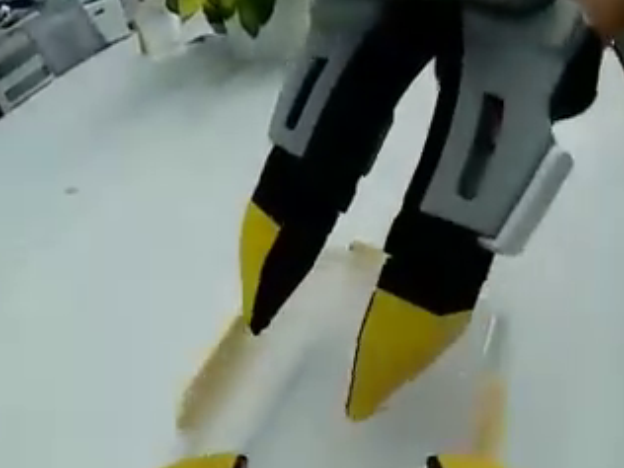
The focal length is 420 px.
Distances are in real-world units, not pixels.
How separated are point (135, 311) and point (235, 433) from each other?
0.13 meters

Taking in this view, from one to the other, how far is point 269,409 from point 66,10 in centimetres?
256.2

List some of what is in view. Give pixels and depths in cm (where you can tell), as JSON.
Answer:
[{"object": "yellow latches", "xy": [212, 368], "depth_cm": 24.5}, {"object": "clear plastic food container", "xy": [346, 467]}, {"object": "white tabletop", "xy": [12, 348], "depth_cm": 27.8}]

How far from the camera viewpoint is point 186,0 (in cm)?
46.7

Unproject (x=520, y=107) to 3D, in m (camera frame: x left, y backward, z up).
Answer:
(-0.049, -0.087, 0.031)

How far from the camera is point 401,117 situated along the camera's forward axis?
17.42 inches

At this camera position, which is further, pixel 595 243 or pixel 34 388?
pixel 595 243

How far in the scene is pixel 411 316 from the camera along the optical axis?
104 millimetres

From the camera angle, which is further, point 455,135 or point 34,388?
point 34,388

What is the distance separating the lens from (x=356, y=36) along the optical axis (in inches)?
4.92

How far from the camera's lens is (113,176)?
437mm

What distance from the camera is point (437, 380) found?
225 millimetres

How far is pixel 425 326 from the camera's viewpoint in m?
0.10

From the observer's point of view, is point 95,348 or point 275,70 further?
point 275,70

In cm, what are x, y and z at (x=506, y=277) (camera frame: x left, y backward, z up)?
(-13.7, -27.1, -2.9)

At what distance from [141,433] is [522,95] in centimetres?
25.6

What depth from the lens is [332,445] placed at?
20.5cm

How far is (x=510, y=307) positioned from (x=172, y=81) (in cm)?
60.1
